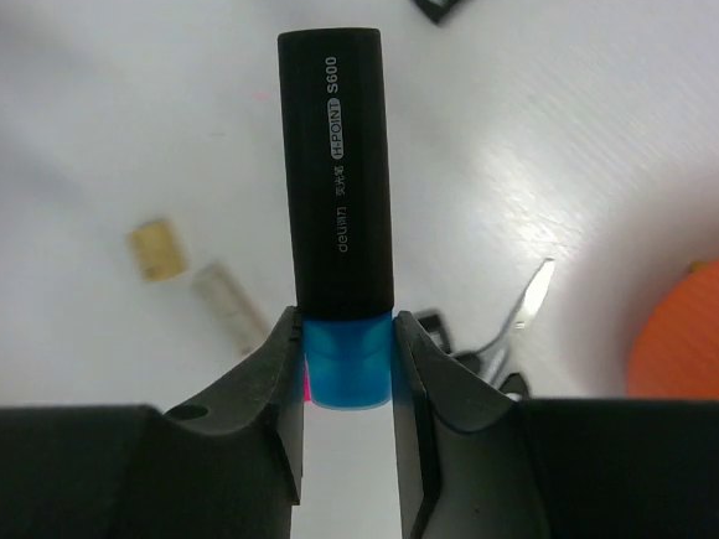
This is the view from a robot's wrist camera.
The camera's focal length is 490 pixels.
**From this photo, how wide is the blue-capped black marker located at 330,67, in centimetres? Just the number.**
2.6

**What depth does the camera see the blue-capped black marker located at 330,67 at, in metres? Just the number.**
0.118

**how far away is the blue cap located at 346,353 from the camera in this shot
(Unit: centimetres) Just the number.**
13.0

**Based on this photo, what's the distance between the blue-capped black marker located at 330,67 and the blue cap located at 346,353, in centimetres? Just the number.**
7.3

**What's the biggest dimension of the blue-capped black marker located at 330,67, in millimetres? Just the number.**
98

